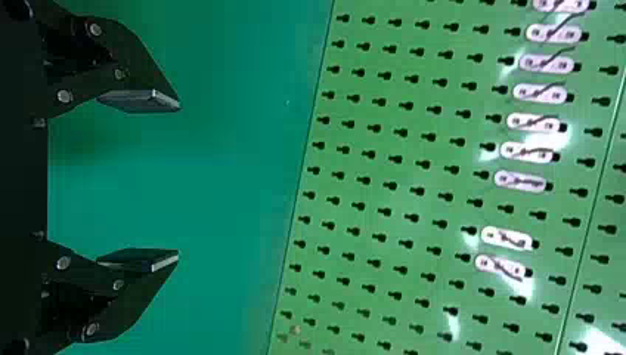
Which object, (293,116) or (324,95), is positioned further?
(324,95)

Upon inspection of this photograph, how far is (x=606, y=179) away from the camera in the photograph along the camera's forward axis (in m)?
0.549

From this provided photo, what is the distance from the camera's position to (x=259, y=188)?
526 mm

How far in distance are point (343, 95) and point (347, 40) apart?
0.377ft

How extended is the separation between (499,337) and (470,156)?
1.144ft

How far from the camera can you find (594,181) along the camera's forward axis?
0.554m

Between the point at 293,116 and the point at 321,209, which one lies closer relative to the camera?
the point at 293,116

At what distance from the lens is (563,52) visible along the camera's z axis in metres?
0.564

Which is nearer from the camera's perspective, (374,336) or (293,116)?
(293,116)

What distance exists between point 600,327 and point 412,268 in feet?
1.074

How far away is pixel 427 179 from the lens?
627 millimetres

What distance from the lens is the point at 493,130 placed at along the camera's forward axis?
1.953ft

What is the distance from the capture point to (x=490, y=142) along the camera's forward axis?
0.597 m

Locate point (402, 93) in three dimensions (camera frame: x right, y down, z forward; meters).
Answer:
(0.176, -0.173, 0.638)

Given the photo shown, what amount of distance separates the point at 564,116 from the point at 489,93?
132mm

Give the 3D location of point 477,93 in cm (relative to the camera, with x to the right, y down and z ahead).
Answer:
(31.0, -16.5, 60.3)

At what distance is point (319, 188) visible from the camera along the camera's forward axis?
684mm

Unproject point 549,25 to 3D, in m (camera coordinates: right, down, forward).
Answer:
(0.425, -0.279, 0.568)

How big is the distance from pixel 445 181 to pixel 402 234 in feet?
0.439

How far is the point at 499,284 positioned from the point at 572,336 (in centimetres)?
14.4

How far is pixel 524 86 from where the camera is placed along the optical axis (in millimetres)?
582
